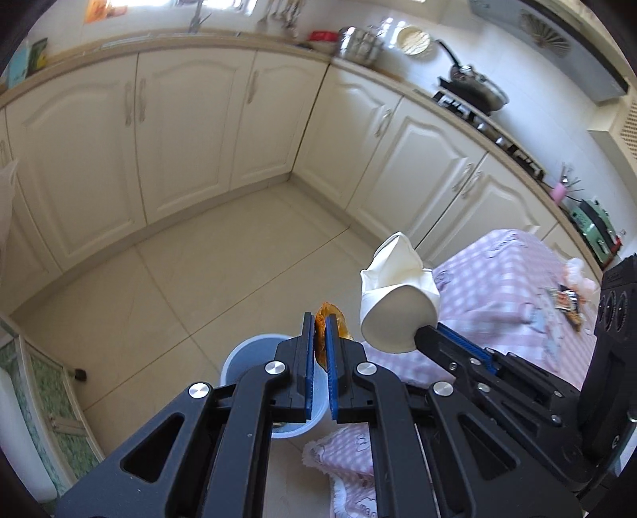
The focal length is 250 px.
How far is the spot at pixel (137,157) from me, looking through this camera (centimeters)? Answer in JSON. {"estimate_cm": 59.3}
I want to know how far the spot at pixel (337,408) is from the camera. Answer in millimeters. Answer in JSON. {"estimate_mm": 64}
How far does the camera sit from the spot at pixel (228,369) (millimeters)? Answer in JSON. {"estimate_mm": 471}
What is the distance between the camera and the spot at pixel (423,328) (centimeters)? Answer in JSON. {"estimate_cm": 14.9}
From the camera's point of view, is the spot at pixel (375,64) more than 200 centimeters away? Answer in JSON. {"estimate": false}
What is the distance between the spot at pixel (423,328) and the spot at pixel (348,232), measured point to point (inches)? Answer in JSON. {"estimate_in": 46.7}
